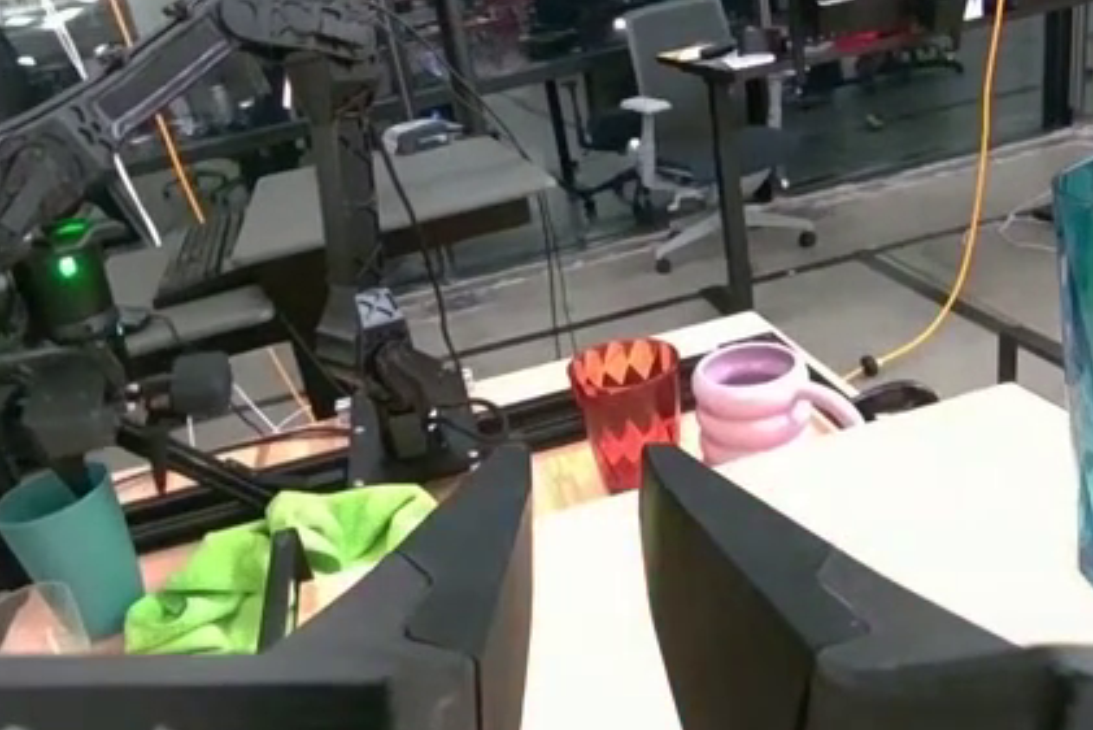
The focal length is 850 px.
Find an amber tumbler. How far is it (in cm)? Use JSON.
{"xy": [621, 372], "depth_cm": 71.6}
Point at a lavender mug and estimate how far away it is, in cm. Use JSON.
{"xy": [761, 398], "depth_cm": 60.4}
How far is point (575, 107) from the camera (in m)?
3.961
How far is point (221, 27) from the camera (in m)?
0.610
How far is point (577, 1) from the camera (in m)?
3.812
